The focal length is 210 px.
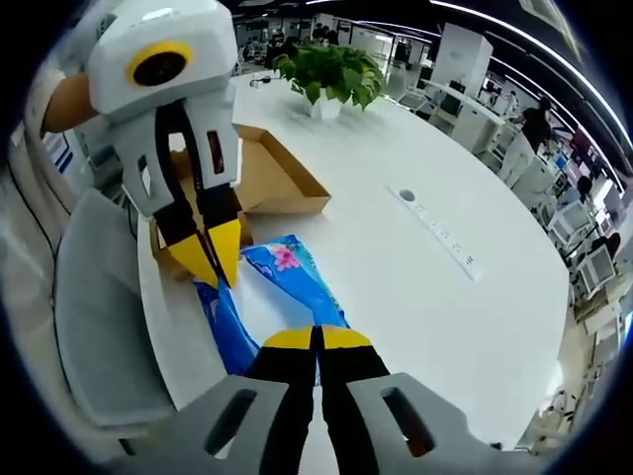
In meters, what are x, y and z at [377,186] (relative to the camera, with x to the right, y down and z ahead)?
(0.140, -0.111, 0.466)

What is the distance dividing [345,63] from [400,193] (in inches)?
17.31

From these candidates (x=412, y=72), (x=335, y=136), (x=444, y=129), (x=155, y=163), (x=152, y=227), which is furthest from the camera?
(x=412, y=72)

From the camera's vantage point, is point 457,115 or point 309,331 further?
point 457,115

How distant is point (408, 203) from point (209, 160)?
0.436 meters

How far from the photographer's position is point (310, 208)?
1.165 feet

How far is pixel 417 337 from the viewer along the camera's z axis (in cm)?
27.1

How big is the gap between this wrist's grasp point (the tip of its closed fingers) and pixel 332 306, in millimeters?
20

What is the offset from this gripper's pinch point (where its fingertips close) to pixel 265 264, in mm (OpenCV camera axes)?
(-53, -31, 36)

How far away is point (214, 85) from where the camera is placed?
0.265 ft

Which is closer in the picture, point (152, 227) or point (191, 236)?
point (191, 236)

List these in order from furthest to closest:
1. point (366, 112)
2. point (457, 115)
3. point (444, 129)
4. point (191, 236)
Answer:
point (457, 115), point (444, 129), point (366, 112), point (191, 236)

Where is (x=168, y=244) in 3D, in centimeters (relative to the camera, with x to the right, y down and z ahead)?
(-8.8, 0.7, 10.1)

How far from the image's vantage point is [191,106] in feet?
0.282

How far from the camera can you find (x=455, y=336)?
26.8 centimetres

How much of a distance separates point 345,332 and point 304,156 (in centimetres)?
49.4

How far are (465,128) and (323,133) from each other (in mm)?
2739

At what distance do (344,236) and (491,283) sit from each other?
34.9 centimetres

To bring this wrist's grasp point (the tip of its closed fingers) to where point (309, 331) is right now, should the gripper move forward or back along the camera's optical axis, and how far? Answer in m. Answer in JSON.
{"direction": "back", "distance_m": 0.028}

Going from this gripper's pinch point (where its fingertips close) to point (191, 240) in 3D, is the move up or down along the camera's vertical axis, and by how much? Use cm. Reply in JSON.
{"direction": "up", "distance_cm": 5.1}

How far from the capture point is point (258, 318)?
5.19 inches

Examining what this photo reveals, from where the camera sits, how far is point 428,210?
0.436 meters

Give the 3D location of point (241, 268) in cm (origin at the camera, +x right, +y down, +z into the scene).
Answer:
(-5.7, 2.6, 14.9)

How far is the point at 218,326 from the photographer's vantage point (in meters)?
0.119

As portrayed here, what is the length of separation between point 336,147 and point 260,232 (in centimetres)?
34.4

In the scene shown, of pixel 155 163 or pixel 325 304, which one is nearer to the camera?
pixel 155 163

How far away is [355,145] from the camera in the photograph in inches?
22.50
